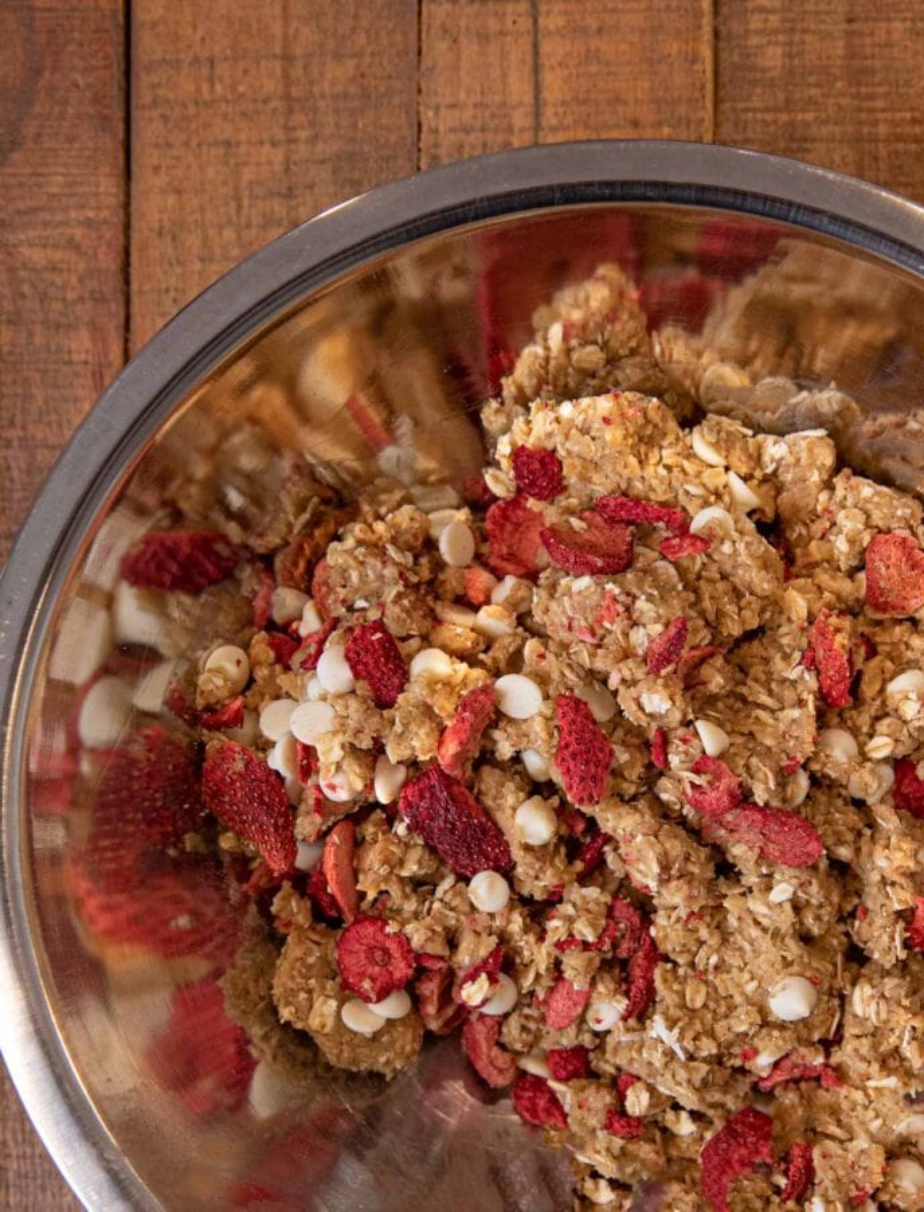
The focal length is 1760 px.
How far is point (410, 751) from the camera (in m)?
0.35
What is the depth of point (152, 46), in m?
0.40
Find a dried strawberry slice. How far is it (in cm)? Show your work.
Pixel: (250, 801)
Edge pixels: (211, 742), (292, 866)
Span in pixels = √((292 - 211)² + (866 - 742)²) = 148 px
Real span ≈ 3.0 cm
Distance from the camera = focal length · real span / span in pixels = 1760 · 3.0 / 148 = 35.7 cm
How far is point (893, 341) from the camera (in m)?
0.35
